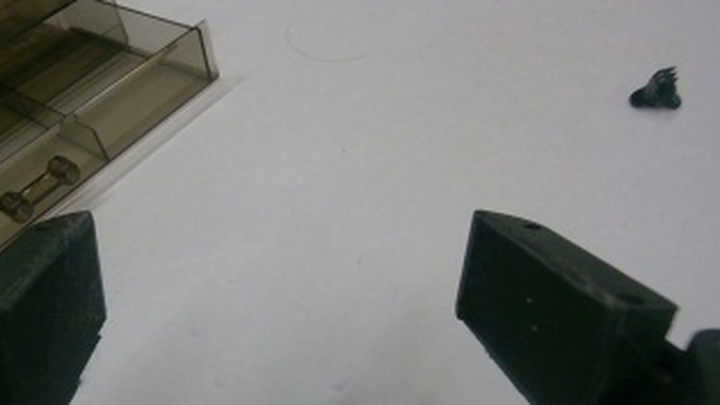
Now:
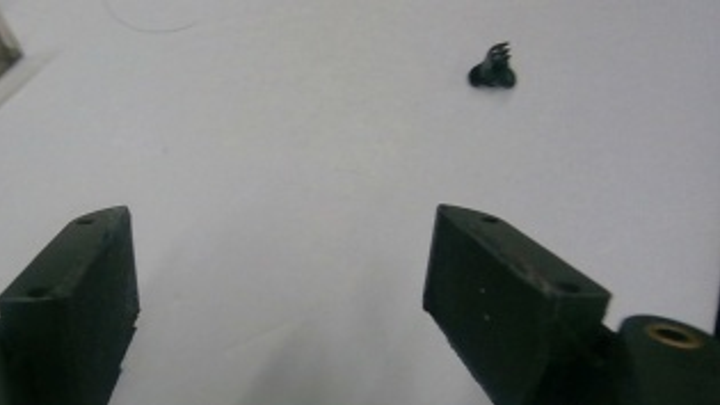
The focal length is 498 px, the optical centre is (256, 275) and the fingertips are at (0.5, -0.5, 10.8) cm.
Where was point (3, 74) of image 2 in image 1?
[203, 90]
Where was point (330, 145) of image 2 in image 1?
[491, 152]
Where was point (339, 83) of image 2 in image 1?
[499, 102]
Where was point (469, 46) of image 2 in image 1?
[630, 73]
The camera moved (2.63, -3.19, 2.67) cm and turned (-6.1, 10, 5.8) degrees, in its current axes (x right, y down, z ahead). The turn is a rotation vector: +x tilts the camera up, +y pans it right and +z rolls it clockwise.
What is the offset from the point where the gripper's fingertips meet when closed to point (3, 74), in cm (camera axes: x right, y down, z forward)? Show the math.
Same point in image 1: (203, 90)
Lens distortion: small
With the camera's turn undone = (203, 90) rotated by (6.1, -10, -5.8) degrees = (84, 30)
Parallax in x = 84 - 3 = 81 px
Pixels from centre = 84 - 256 = -172 px
Depth = (focal length * move right - pixels from centre * move ahead) / parallax = (498 * 2.63 - (-172) * 2.67) / 81 = (1309.74 - (-459.24)) / 81 = 1768.98 / 81 = 21.8 cm
Right of the camera = (x - centre x) * depth / focal length = (3 - 256) * 21.8 / 498 = -11.1 cm
Down from the camera = (y - centre y) * depth / focal length = (74 - 275) * 21.8 / 498 = -8.8 cm
Offset = (right, down, depth) - fingertips = (-11.1, -8.8, 21.8) - (0.5, -0.5, 10.8) = (-11.6, -8.3, 11.0) cm
Between the fingers? no
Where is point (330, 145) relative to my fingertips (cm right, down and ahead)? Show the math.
Same point in image 1: (491, 152)
Lens distortion: small
With the camera's turn undone = (491, 152) rotated by (6.1, -10, -5.8) degrees = (382, 85)
Parallax in y = 85 - 145 = -60 px
Pixels from centre = 85 - 275 = -190 px
Depth = (focal length * move down - pixels from centre * move ahead) / parallax = (498 * (-3.19) - (-190) * 2.67) / (-60) = (-1588.62 - (-507.3)) / (-60) = -1081.32 / (-60) = 18.0 cm
Right of the camera = (x - centre x) * depth / focal length = (330 - 256) * 18.0 / 498 = 2.7 cm
Down from the camera = (y - centre y) * depth / focal length = (145 - 275) * 18.0 / 498 = -4.7 cm
Offset = (right, down, depth) - fingertips = (2.7, -4.7, 18.0) - (0.5, -0.5, 10.8) = (2.2, -4.2, 7.2) cm
Between the fingers? no
